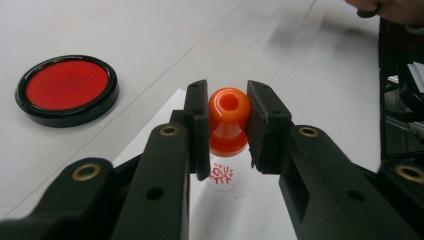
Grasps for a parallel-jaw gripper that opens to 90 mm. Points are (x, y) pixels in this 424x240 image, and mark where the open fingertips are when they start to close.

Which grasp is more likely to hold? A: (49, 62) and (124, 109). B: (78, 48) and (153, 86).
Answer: A

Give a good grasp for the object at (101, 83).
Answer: [[3, 114], [127, 74]]

